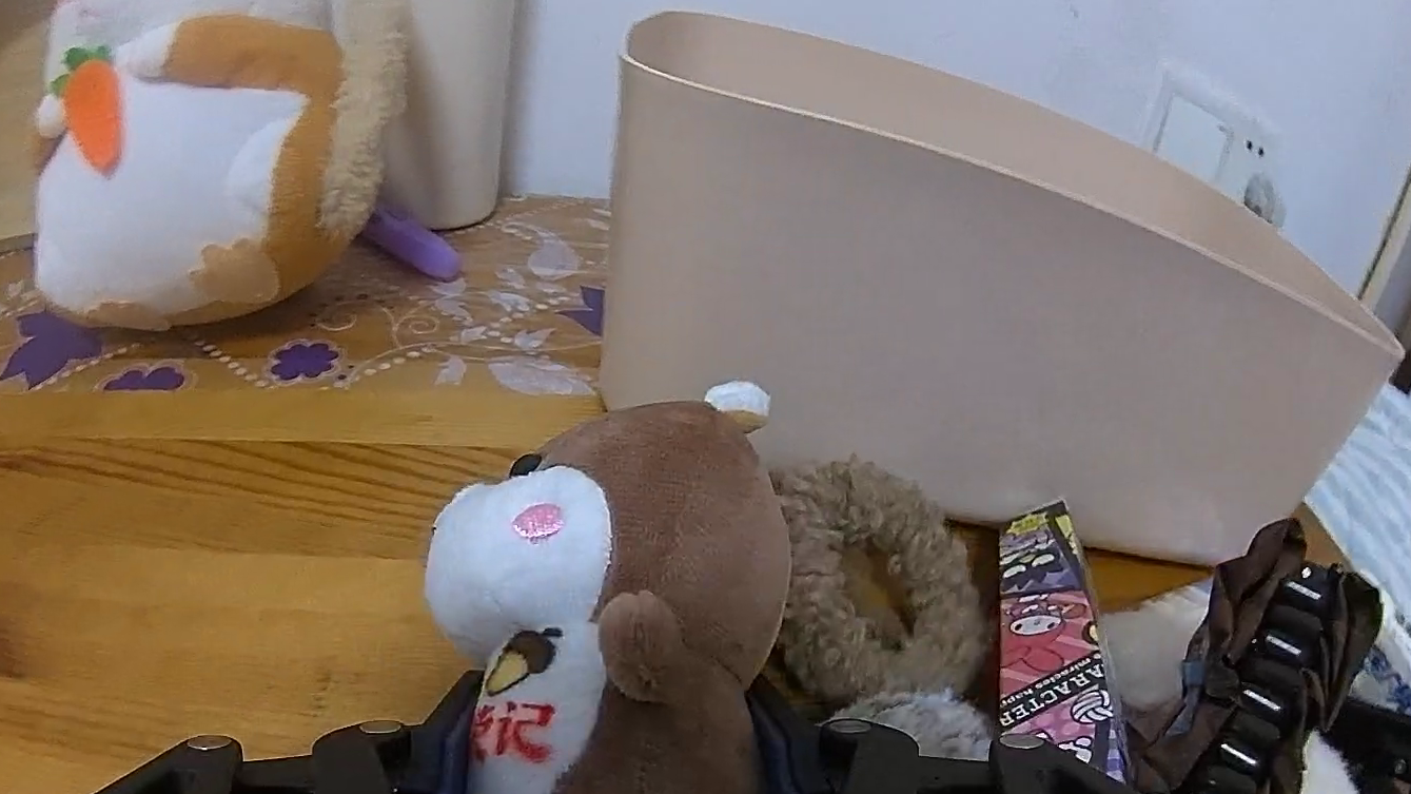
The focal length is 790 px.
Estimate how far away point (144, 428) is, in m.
0.234
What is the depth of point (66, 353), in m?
0.259
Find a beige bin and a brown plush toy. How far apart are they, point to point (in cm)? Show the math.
Beige bin: at (966, 290), depth ≈ 17.9 cm
Brown plush toy: at (615, 585), depth ≈ 11.7 cm
Difference across the image ≈ 11.0 cm
Depth difference = 17.9 − 11.7 = 6.2 cm
Total distance = √(difference across the image² + depth difference²) = √(11.0² + 6.2²) = 12.6 cm
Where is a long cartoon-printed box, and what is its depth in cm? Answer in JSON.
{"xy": [1042, 570], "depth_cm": 18.7}
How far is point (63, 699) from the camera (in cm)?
15.7
